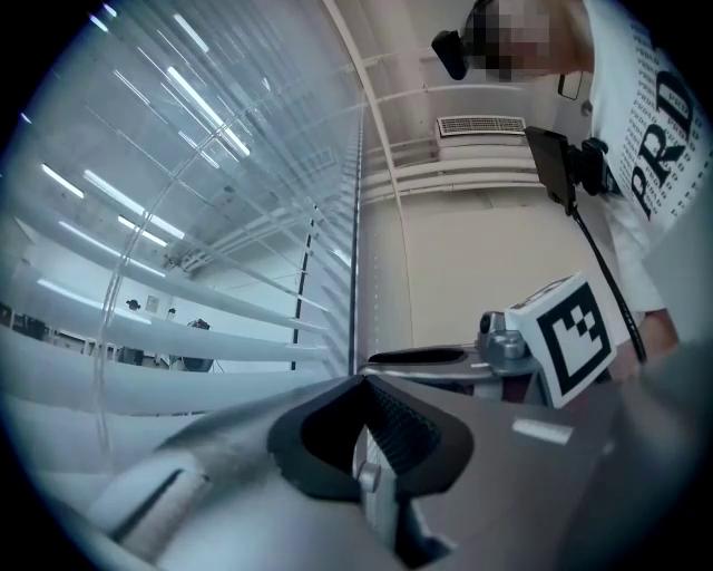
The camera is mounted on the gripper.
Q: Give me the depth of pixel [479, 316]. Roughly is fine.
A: 48 in.
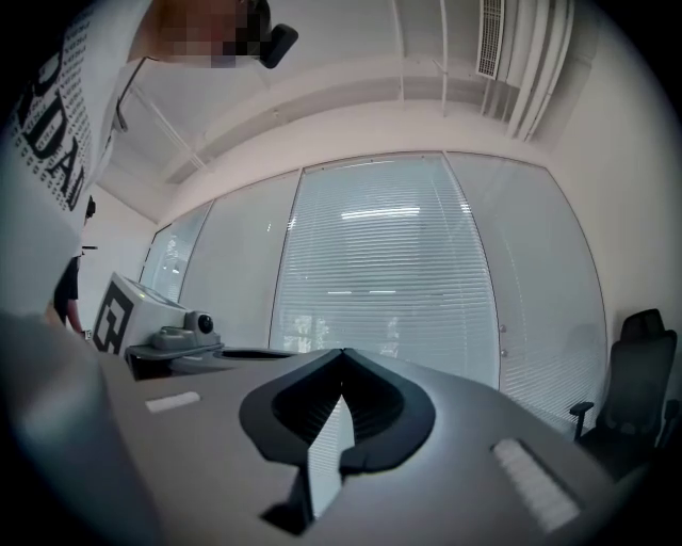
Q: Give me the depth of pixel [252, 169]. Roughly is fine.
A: 48 in.
